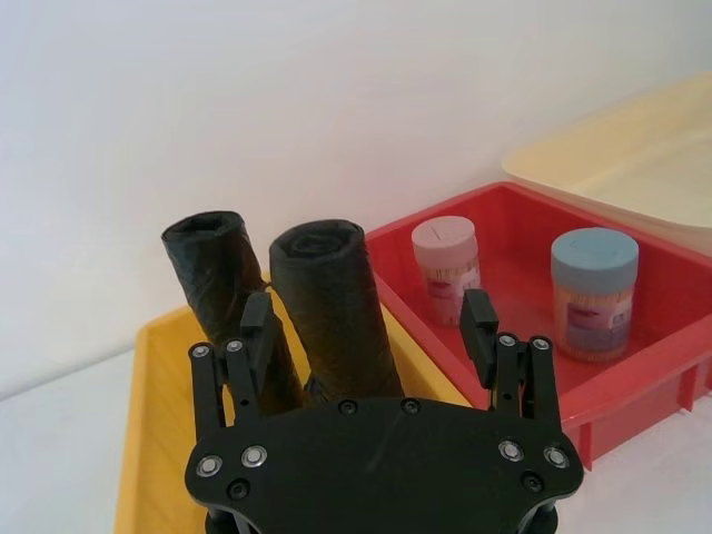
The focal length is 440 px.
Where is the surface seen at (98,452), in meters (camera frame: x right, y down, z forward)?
(-0.209, 0.150, 0.353)

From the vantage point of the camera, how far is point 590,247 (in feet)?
0.959

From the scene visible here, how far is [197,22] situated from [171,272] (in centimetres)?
22.5

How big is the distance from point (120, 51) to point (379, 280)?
27.9 cm

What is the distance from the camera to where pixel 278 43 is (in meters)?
0.400

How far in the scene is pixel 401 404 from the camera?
12.3 centimetres

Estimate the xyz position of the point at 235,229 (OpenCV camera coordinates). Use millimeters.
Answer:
(-69, -23, 253)

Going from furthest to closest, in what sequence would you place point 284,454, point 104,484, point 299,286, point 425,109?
point 425,109 > point 104,484 > point 299,286 > point 284,454

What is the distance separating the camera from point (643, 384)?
217 mm

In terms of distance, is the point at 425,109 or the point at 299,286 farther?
the point at 425,109

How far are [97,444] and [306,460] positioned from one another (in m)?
0.337

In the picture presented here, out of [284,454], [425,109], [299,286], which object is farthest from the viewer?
[425,109]

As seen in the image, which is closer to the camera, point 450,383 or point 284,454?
point 284,454

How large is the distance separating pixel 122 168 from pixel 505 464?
1.273 feet

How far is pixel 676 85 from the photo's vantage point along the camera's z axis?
0.546 meters

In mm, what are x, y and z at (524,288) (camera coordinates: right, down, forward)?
(159, 19, 409)

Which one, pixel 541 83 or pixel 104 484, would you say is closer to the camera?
pixel 104 484

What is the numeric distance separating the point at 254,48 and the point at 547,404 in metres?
0.382

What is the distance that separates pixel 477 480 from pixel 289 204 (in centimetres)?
38.5

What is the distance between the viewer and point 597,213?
354mm

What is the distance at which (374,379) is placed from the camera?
227mm

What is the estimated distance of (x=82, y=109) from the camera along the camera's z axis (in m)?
0.352

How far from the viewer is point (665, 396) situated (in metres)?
0.261
